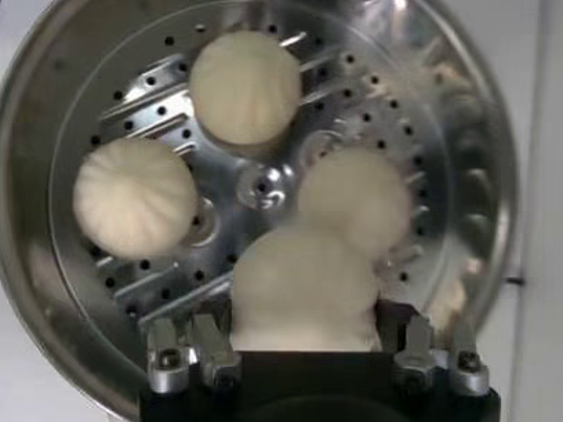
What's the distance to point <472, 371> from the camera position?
Around 148 mm.

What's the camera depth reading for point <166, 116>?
Depth: 323 mm.

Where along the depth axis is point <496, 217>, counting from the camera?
Point <496, 217> sits about 269 mm away.

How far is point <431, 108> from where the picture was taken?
Around 329 mm.

